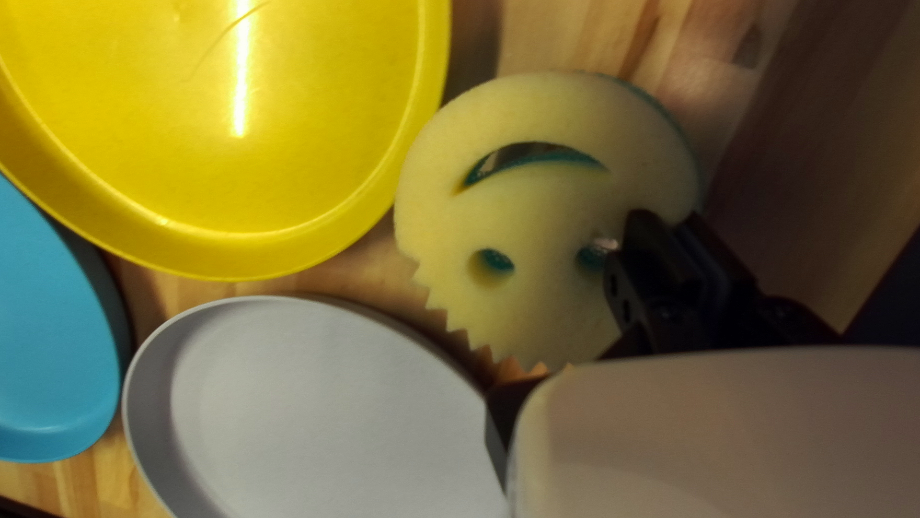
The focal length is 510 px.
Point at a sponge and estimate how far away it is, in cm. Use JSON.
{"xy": [500, 227], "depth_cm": 15.9}
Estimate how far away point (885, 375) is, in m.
0.074
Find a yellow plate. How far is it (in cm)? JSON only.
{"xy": [212, 119], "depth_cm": 24.1}
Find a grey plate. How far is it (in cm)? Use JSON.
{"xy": [302, 412], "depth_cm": 31.2}
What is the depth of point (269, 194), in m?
0.252
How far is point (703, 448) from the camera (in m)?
0.065
